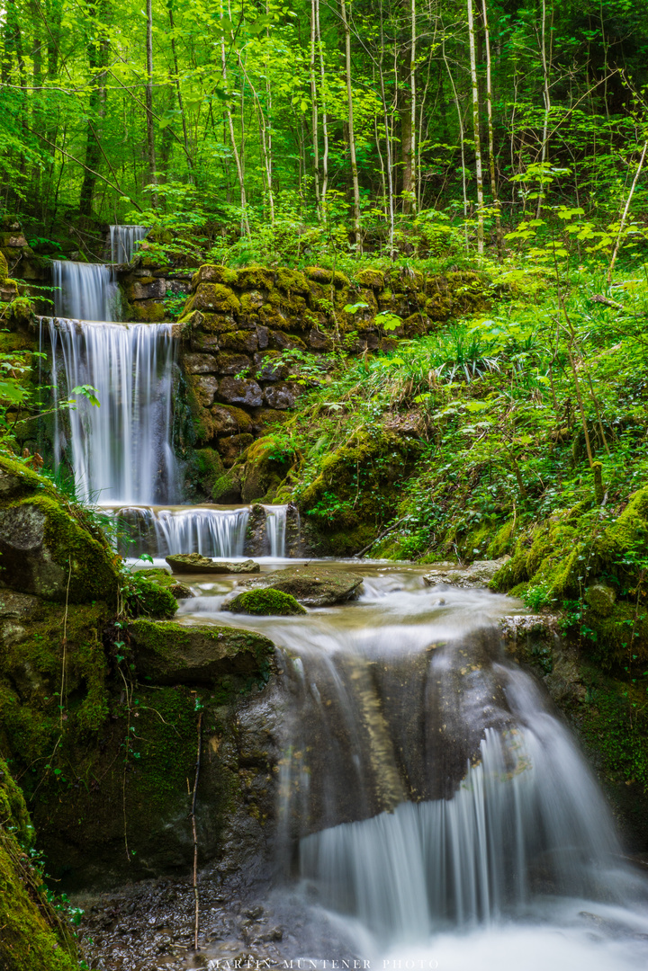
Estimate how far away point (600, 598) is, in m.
3.633
